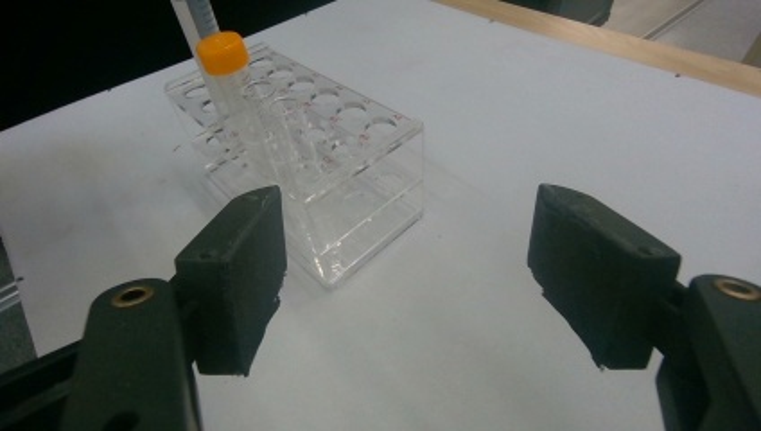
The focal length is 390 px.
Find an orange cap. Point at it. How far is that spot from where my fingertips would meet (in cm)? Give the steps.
Where the fingertips would meet: at (410, 238), depth ≈ 11.2 cm
Orange cap: at (223, 54), depth ≈ 16.8 cm
Ahead = object depth - fingertip depth = 16.8 - 11.2 = 5.6 cm
Right of the fingertips ≈ -7.6 cm
Down from the fingertips ≈ -7.6 cm
Total distance = √(ahead² + right² + down²) = √(5.6² + (-7.6)² + (-7.6)²) = 12.1 cm
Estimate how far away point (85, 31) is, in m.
0.514
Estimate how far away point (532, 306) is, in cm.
20.7
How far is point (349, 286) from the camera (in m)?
0.224
